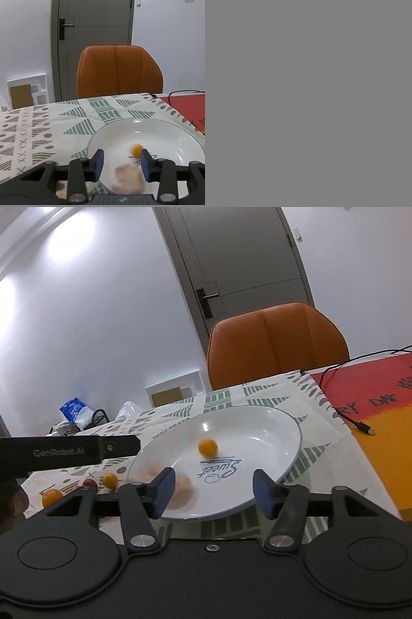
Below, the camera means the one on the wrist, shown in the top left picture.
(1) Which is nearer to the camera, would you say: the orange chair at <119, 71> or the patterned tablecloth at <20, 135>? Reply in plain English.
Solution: The nearer to the camera, of the orange chair at <119, 71> and the patterned tablecloth at <20, 135>, is the patterned tablecloth.
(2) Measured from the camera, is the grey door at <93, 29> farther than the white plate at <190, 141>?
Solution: Yep
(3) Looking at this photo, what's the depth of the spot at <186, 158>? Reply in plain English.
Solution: The spot at <186, 158> lies at roughly 24.1 centimetres from the camera.
